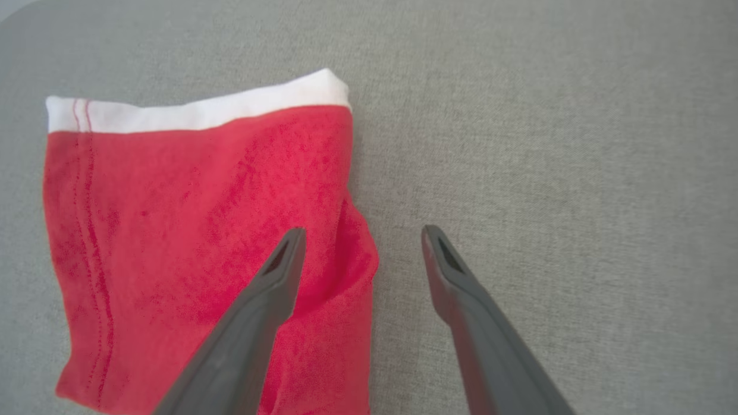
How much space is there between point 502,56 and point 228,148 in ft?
0.565

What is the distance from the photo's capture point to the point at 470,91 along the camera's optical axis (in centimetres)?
18.0

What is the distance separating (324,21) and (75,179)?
188 millimetres

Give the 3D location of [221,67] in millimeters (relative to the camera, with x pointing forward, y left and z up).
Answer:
(228, 113, 108)

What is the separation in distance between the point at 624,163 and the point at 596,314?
0.083 metres

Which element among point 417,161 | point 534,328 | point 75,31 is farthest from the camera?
point 75,31

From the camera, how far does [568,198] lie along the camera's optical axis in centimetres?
15.2

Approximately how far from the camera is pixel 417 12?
210 mm

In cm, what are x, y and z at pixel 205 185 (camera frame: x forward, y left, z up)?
(15.1, 8.5, 1.2)

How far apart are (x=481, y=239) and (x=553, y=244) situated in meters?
0.036

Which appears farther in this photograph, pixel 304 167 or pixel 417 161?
pixel 417 161

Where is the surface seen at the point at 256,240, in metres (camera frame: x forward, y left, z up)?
(0.147, 0.057, -0.017)

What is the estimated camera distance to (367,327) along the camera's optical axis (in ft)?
0.471

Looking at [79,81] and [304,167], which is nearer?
[304,167]

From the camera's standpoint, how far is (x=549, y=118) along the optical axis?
166 mm

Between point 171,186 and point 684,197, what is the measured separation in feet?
0.882

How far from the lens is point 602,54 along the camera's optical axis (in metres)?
0.172

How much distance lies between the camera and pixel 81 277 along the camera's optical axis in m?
0.149

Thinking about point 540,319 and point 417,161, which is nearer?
point 540,319

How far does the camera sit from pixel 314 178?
0.479 feet

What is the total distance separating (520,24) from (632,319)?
0.186m

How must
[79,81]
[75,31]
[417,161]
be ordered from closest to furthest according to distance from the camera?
[417,161] < [79,81] < [75,31]

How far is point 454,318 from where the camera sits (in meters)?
0.075
